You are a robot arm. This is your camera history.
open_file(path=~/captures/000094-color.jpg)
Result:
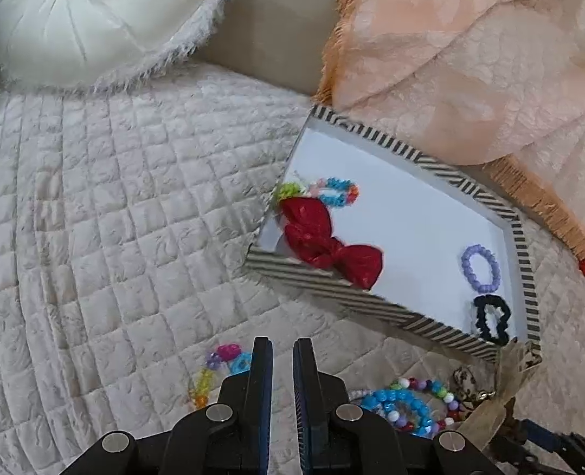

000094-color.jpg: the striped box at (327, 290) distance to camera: 263 millimeters
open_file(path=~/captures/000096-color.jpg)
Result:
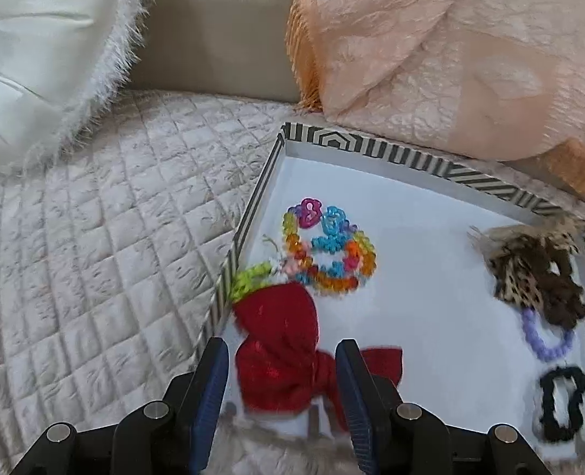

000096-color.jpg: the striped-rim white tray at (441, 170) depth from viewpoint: 267 millimeters
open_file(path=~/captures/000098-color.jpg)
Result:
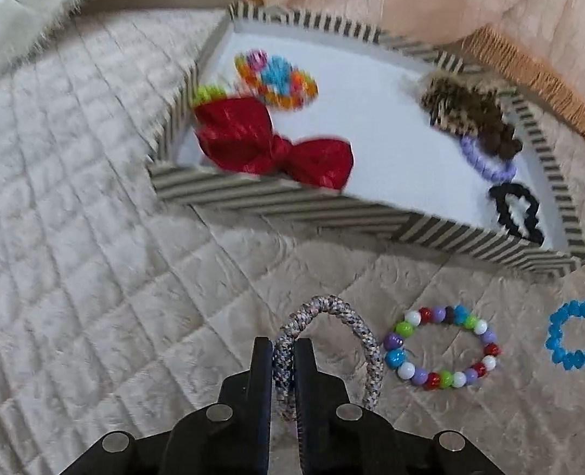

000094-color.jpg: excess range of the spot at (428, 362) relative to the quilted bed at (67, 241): 37 millimeters
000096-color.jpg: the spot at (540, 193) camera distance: 312 millimeters
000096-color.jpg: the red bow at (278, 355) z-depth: 174 millimeters
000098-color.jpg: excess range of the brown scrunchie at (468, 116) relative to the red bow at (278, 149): 70 millimeters
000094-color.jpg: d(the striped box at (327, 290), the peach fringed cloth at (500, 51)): 414 millimeters
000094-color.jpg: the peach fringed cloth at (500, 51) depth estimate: 348 millimeters
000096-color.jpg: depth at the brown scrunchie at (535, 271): 220 millimeters
